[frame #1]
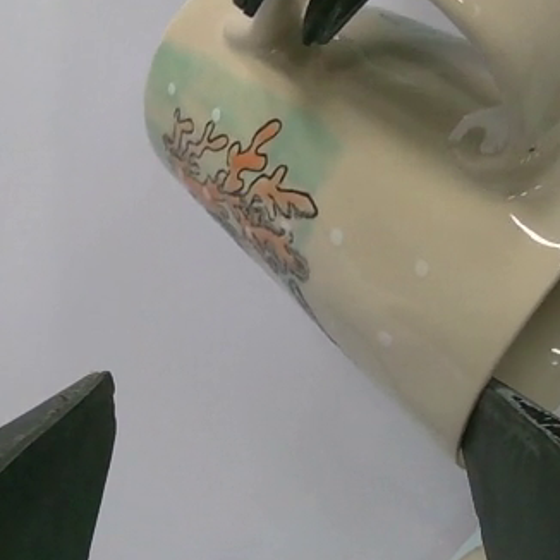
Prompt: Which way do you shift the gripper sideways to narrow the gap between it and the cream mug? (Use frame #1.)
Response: Right

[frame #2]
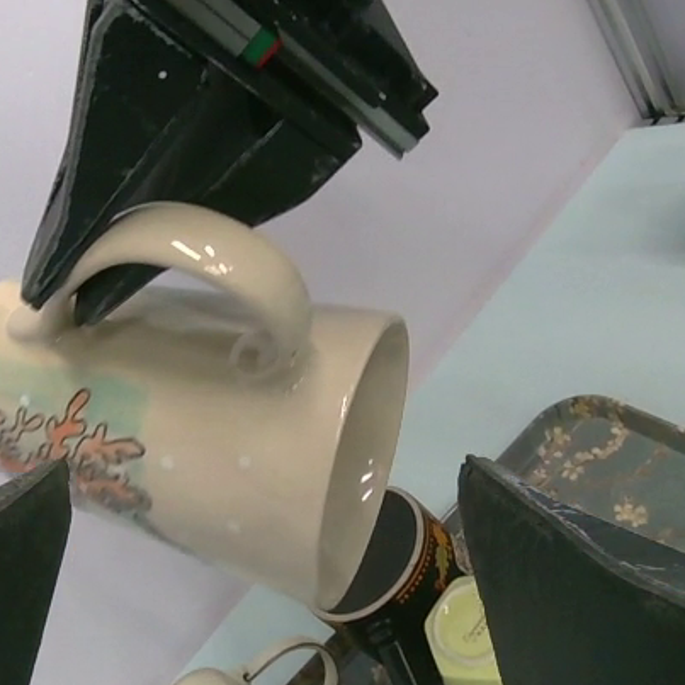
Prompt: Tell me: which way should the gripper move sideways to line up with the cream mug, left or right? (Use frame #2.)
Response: Left

